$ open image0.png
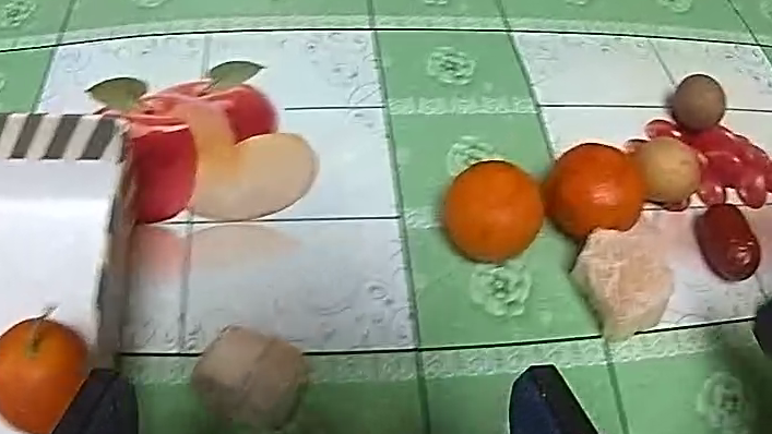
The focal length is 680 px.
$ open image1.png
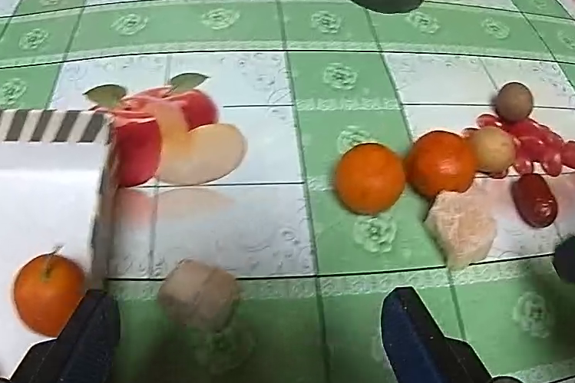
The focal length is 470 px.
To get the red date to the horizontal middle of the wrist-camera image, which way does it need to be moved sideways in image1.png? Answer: left
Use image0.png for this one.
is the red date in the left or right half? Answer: right
